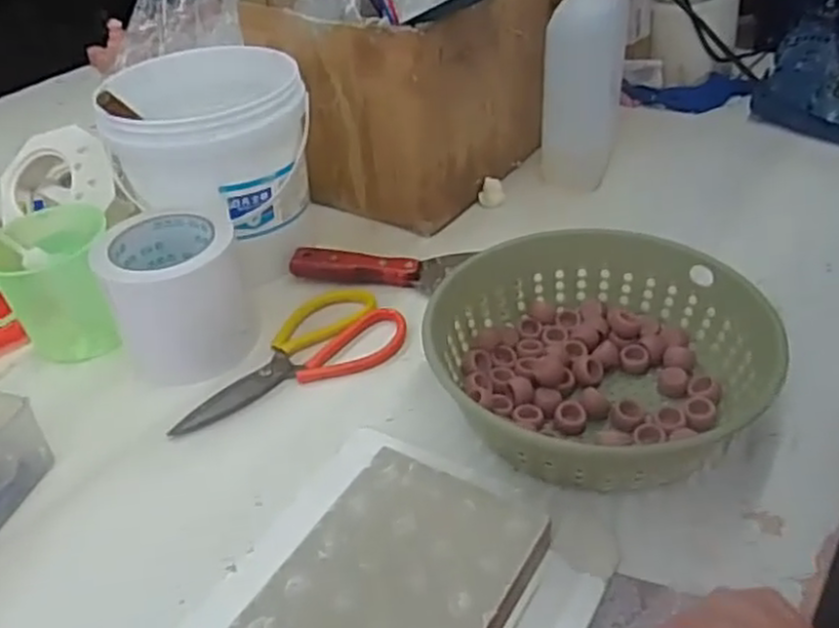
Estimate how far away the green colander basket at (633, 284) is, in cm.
54.0
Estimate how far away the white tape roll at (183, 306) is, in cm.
59.4
